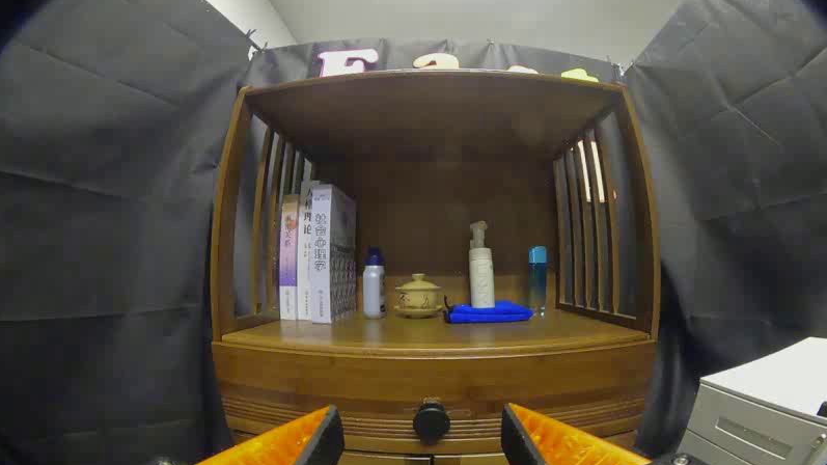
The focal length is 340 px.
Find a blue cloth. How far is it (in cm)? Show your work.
Pixel: (506, 311)
Edges: (447, 313), (529, 309)
Apparent size = sqrt((529 - 447)^2 + (313 - 309)^2) = 82 px
Physical size ≈ 13.3 cm
Distance = focal length * physical size / apparent size = 340 * 13.3 / 82 = 55.1 cm
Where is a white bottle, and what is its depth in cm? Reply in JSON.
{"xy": [478, 254], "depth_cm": 62.0}
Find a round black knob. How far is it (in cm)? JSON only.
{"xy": [433, 417], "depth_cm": 29.7}
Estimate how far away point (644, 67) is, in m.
1.025
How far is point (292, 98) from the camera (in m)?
0.411
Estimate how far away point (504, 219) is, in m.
0.705
